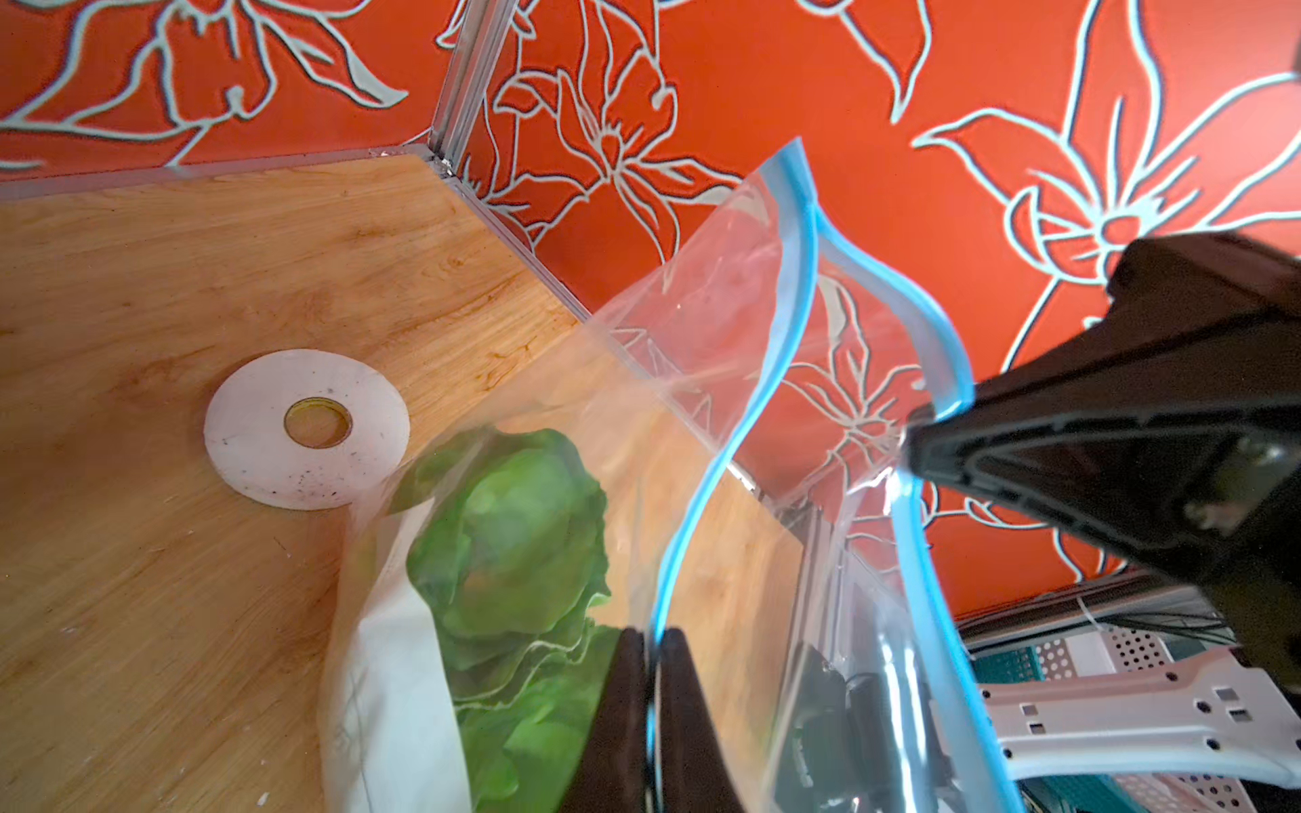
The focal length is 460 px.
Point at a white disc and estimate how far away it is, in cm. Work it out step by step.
Location: (307, 429)
Edge pixels: (297, 508), (316, 350)
Size in the image = sqrt((316 - 297)**2 + (508 - 350)**2) = 159 px
True size ~ 12.2 cm
Distance = focal length * true size / size in the image = 460 * 12.2 / 159 = 35.3 cm
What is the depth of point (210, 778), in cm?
23.2
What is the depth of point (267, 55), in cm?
40.1
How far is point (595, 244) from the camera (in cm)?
64.6
